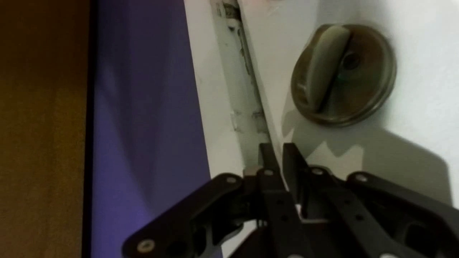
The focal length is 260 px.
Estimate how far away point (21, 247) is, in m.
0.355
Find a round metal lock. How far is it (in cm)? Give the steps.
Location: (365, 85)
Opposite edges: (322, 124), (367, 25)
Span in pixels = √((367 - 322)² + (124 - 25)²) = 109 px
Physical span ≈ 6.1 cm
Depth = focal length × physical span / span in pixels = 260 × 6.1 / 109 = 14.6 cm
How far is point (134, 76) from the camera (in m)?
0.399
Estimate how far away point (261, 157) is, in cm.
15.6
